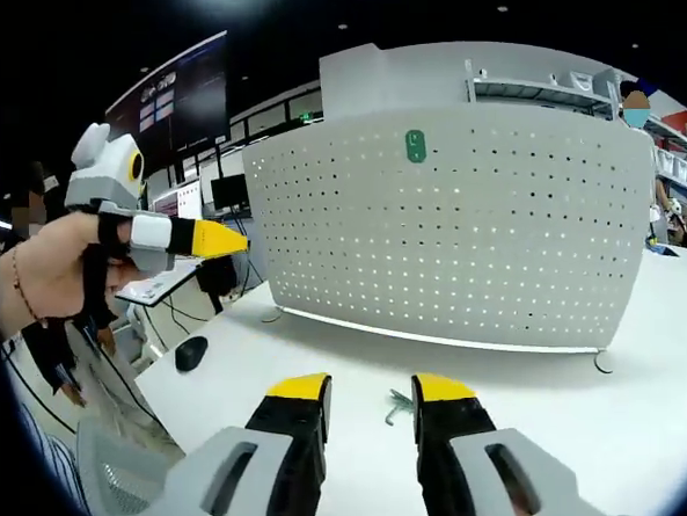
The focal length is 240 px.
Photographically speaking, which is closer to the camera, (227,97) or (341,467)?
(341,467)

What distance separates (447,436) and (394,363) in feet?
1.075

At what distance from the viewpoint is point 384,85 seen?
2.294m

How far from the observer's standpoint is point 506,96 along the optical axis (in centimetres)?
171.9

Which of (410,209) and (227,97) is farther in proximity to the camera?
(227,97)

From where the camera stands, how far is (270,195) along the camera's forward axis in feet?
1.455

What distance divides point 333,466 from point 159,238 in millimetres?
287

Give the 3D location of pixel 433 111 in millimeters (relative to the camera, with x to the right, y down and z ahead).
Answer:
(110, -187, 256)

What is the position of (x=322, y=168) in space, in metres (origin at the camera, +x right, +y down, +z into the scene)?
(-0.035, -0.140, 0.367)

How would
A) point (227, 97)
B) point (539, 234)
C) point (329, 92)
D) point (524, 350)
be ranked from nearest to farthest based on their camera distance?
1. point (539, 234)
2. point (524, 350)
3. point (227, 97)
4. point (329, 92)

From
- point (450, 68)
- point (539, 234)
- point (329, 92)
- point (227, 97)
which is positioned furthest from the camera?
point (329, 92)

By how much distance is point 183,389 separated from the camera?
33.2 centimetres

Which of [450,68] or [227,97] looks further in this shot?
[450,68]

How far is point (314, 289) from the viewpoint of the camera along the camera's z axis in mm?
478

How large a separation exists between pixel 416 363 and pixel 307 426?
1.096 feet

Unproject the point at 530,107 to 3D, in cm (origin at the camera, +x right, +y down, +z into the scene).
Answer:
(21.9, -18.7, 18.9)

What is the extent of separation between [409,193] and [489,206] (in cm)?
11.0

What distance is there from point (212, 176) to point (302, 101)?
2.593m

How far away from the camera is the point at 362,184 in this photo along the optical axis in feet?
1.134

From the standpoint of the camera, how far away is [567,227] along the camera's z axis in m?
0.216

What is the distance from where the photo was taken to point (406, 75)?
7.092ft

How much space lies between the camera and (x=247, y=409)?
0.298m

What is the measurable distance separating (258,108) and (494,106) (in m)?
4.657
